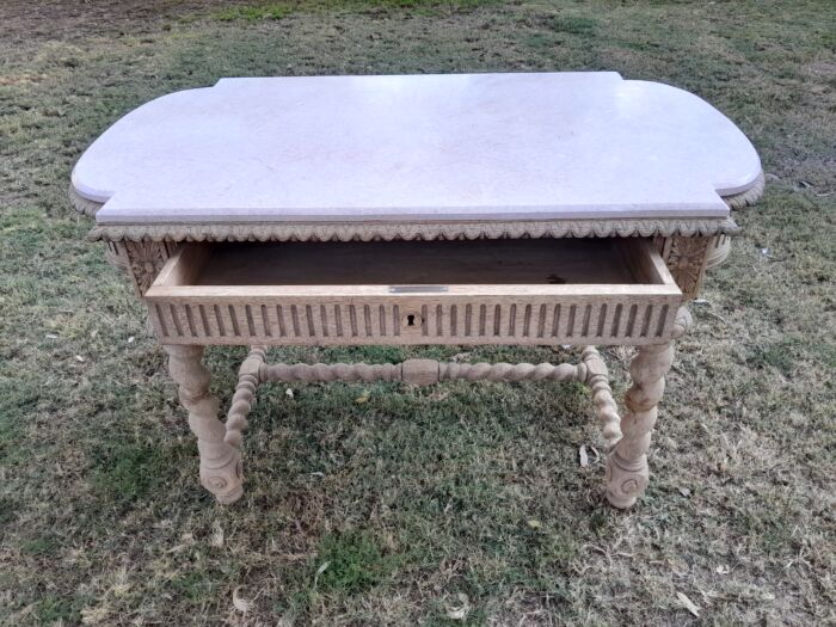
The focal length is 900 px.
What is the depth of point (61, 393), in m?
2.11
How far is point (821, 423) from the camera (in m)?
1.98
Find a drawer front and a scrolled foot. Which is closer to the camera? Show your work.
Drawer front: at (412, 308), depth ≈ 145.7 cm
Scrolled foot: at (626, 480), depth ≈ 175.7 cm
Comparison: 145.7 < 175.7
Closer: drawer front
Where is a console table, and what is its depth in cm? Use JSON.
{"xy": [419, 229], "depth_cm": 145.5}
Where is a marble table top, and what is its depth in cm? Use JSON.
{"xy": [416, 153], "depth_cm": 160.2}
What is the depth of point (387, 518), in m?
1.80
